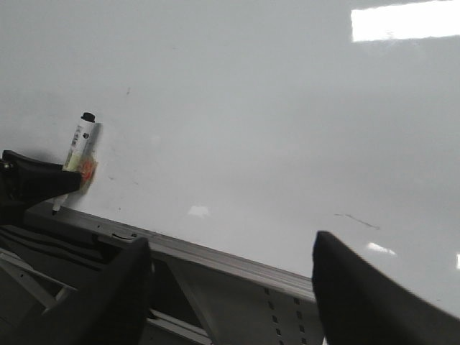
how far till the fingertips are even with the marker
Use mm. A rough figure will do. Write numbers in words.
Three hundred seven millimetres
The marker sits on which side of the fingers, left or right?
Left
